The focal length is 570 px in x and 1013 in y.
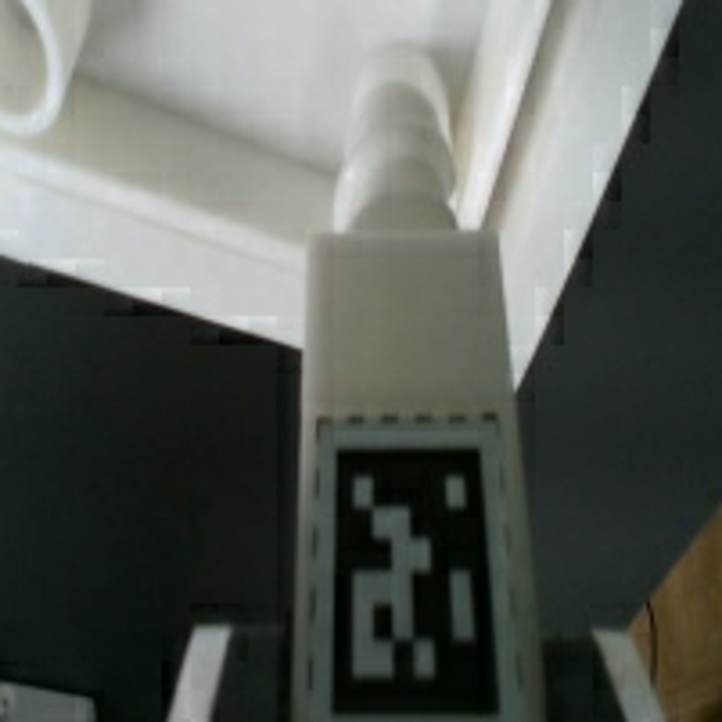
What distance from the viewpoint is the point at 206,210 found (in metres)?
0.175

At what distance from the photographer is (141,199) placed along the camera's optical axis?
0.565ft

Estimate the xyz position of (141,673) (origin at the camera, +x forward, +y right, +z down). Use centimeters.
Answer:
(36.6, -14.0, 11.3)

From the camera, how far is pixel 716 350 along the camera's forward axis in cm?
23.9

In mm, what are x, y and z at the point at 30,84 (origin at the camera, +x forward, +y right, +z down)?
(164, -94, -44)

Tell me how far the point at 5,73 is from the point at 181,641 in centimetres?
23.5

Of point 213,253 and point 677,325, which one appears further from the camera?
point 677,325

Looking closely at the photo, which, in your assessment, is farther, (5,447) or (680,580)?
(680,580)

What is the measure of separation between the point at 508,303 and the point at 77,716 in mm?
336

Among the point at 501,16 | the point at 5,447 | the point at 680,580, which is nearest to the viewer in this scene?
the point at 501,16

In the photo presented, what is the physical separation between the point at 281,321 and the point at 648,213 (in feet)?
0.445

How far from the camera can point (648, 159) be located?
19.9cm

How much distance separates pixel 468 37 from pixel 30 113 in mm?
128

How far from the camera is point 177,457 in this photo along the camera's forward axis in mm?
271

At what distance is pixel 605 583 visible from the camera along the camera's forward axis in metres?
0.318

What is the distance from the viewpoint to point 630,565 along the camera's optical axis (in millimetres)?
310

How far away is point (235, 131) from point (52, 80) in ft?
0.180

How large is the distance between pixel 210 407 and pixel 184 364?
0.018 m

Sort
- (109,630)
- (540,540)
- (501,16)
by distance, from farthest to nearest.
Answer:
(109,630)
(540,540)
(501,16)

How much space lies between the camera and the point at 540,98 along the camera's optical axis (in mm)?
158

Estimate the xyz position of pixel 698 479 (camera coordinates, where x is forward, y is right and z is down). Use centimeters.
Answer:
(27.7, 16.5, 3.3)

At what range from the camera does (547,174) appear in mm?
166
